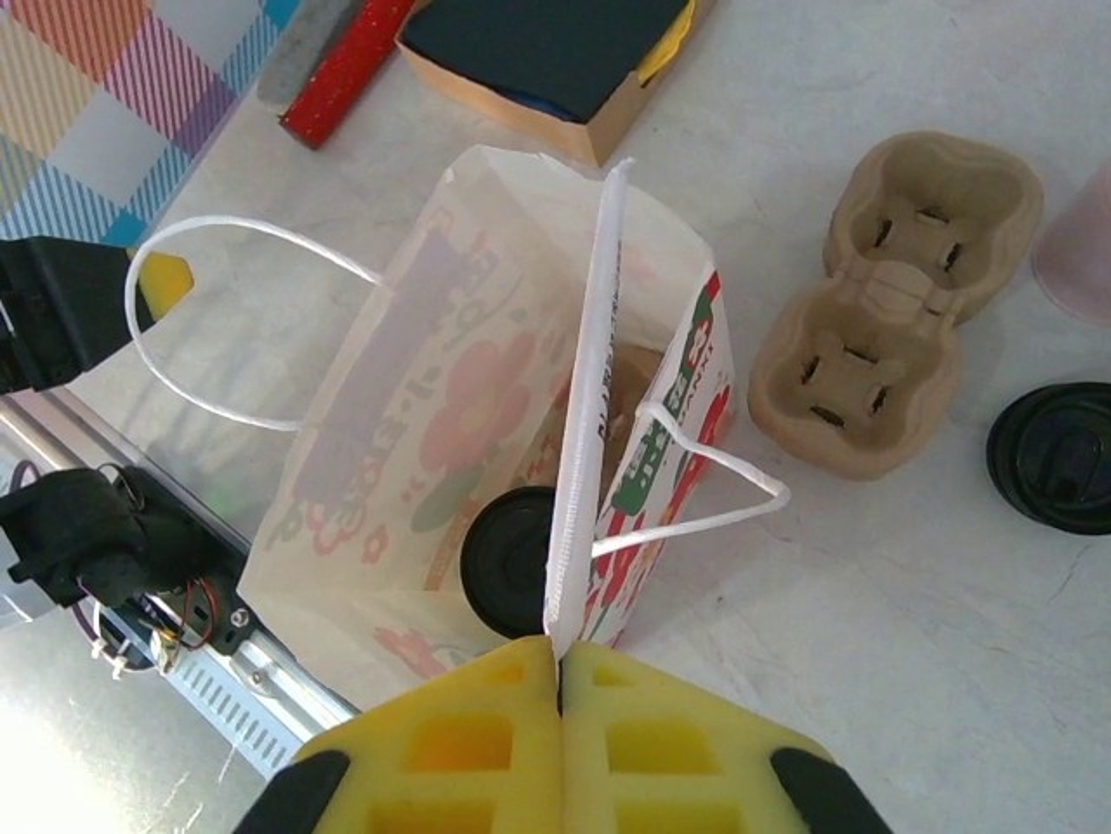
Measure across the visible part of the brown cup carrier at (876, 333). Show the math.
Real size ≈ 21.9 cm
Edge pixels: (812, 462), (974, 141)
Apparent size = √((974 − 812)² + (462 − 141)²) = 360 px
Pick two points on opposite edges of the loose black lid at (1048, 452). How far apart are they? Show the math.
Real size ≈ 8.4 cm
Edge pixels: (1048, 384), (1048, 525)
Apparent size = 525 − 384 = 141 px
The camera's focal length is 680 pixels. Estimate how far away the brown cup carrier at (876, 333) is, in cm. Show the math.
Depth = focal length × real size ÷ apparent size = 680 × 21.9 ÷ 360 = 41.4 cm
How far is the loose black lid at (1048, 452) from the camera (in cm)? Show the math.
Depth = focal length × real size ÷ apparent size = 680 × 8.4 ÷ 141 = 40.5 cm
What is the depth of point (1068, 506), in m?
0.413
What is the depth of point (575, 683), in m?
0.076
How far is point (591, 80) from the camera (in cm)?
53.4
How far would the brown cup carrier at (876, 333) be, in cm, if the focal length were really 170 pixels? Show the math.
Depth = focal length × real size ÷ apparent size = 170 × 21.9 ÷ 360 = 10.3 cm
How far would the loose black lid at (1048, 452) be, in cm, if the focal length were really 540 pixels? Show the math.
Depth = focal length × real size ÷ apparent size = 540 × 8.4 ÷ 141 = 32.2 cm
